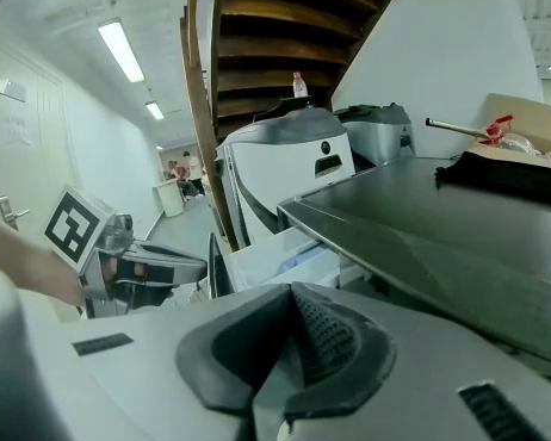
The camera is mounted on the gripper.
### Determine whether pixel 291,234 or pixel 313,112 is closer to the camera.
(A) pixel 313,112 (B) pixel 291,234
(B)

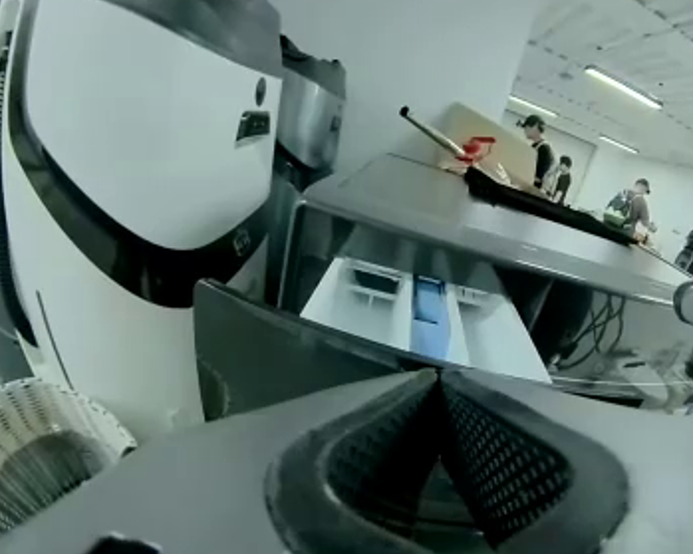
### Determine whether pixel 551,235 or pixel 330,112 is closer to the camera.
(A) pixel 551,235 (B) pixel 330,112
(A)

